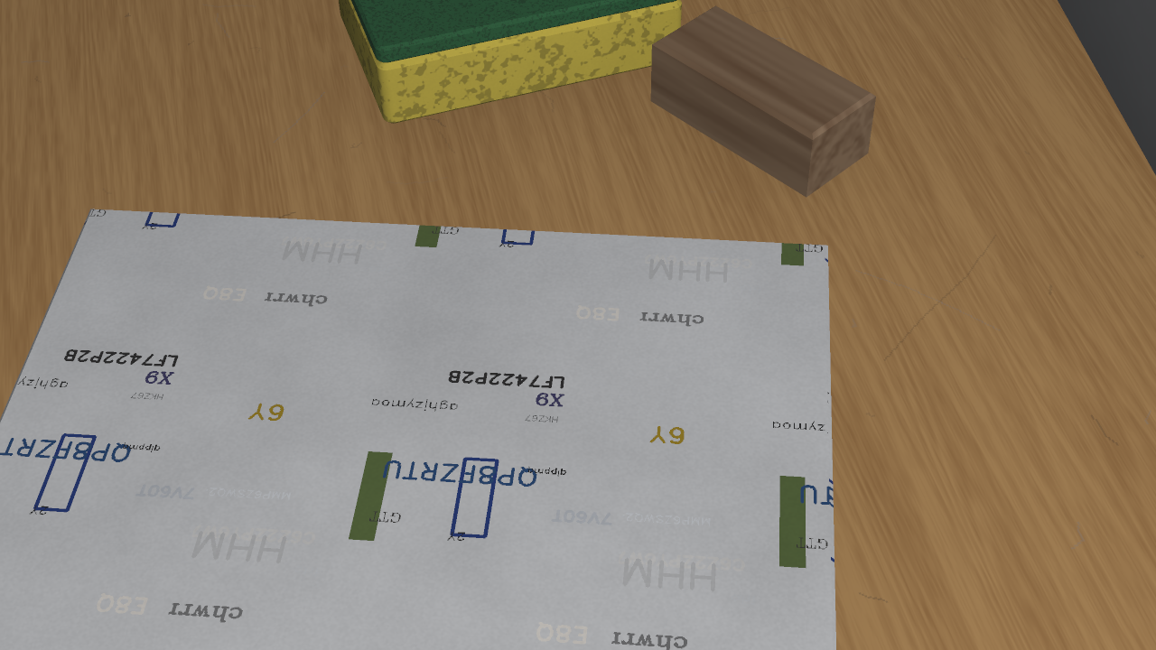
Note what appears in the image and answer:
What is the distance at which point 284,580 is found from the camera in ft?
1.048

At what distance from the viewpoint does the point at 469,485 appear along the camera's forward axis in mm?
335

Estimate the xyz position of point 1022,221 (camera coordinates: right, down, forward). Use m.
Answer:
(0.127, -0.030, 0.484)

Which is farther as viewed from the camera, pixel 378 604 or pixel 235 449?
pixel 235 449

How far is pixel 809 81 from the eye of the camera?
0.491 m

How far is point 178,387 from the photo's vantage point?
1.161 ft

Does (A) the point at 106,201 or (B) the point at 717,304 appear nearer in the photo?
(B) the point at 717,304

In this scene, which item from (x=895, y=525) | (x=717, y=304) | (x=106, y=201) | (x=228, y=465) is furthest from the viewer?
(x=106, y=201)

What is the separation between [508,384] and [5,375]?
0.545 feet

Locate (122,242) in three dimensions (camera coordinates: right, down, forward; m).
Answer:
(-0.104, -0.019, 0.385)

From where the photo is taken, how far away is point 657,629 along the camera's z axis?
0.310 meters

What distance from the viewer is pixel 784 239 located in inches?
18.89

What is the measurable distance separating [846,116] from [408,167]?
129 millimetres

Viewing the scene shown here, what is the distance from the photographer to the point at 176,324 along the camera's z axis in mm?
367

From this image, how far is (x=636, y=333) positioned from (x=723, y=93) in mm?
151

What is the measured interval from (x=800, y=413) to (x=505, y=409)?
60 millimetres

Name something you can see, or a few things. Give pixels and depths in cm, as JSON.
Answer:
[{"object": "block", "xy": [762, 99], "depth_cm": 48.6}]

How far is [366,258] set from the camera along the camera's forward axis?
1.248ft
